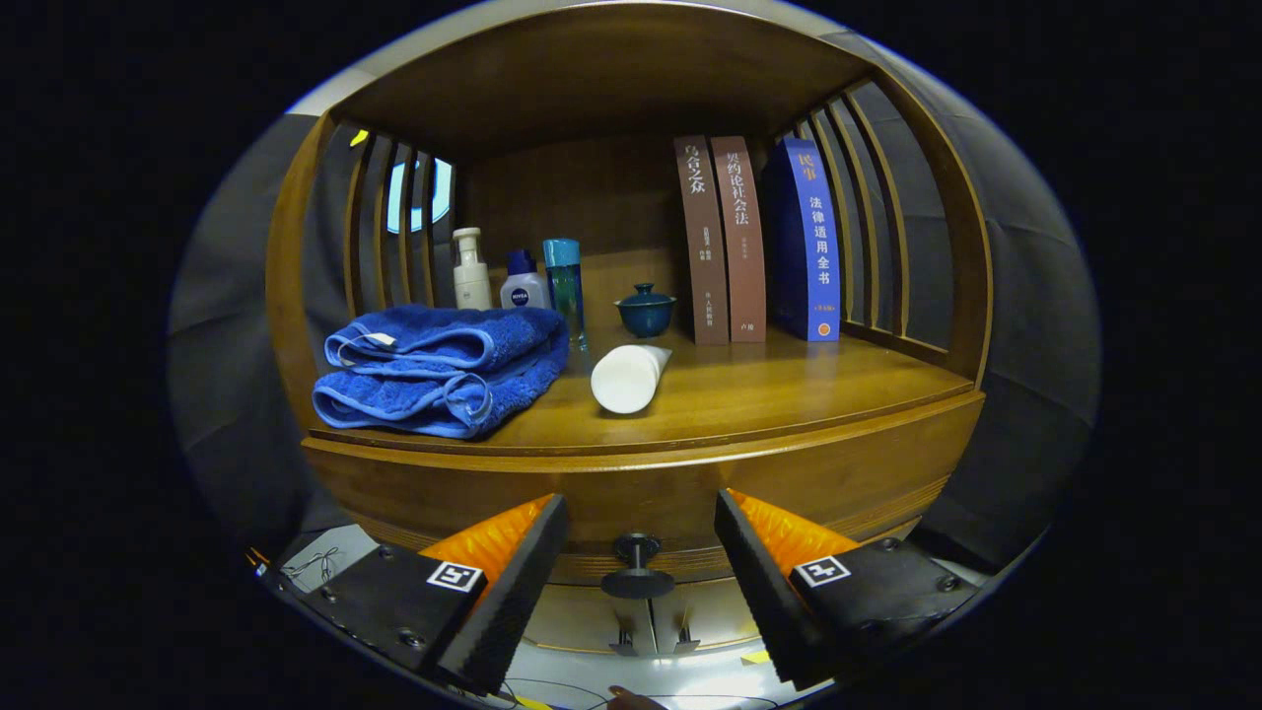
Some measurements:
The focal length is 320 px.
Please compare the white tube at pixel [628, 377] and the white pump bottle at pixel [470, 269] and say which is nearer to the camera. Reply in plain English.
In this photo, of the white tube at pixel [628, 377] and the white pump bottle at pixel [470, 269], the one closer to the camera is the white tube.
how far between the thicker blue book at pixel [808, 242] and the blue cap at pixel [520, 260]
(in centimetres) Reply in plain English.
The straight-line distance between the thicker blue book at pixel [808, 242] and the blue cap at pixel [520, 260] is 32.2 cm.
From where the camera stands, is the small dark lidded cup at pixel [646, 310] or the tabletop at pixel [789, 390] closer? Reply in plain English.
In the depth comparison of the small dark lidded cup at pixel [646, 310] and the tabletop at pixel [789, 390], the closer one is the tabletop.
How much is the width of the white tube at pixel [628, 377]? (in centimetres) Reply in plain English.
The white tube at pixel [628, 377] measures 3.6 cm across.
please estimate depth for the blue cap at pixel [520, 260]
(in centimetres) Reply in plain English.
By my estimate, the blue cap at pixel [520, 260] is 34.7 cm from the camera.
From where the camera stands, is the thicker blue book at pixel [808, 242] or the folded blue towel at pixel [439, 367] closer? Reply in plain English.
Measured from the camera, the closer of the thicker blue book at pixel [808, 242] and the folded blue towel at pixel [439, 367] is the folded blue towel.
